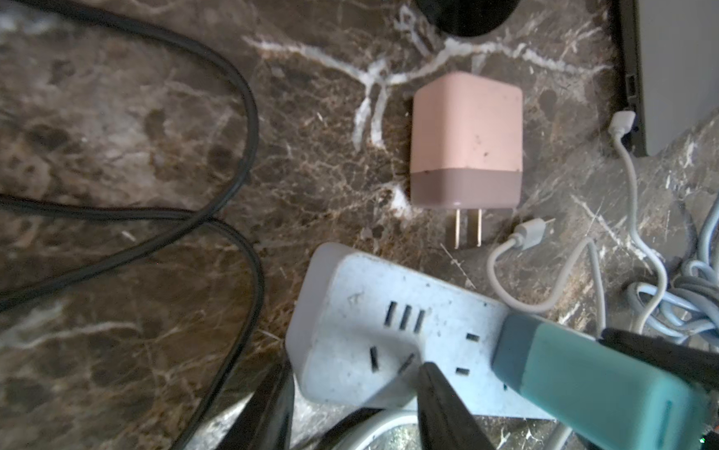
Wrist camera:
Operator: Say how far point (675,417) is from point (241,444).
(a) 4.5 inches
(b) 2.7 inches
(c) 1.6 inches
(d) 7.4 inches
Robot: (a)
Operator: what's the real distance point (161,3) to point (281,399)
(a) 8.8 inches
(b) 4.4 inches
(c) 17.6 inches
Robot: (b)
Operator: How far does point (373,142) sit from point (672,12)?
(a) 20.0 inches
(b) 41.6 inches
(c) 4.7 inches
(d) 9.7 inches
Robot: (d)
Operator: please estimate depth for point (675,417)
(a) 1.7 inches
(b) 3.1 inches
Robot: (b)
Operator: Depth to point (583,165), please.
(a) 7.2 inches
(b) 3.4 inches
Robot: (a)
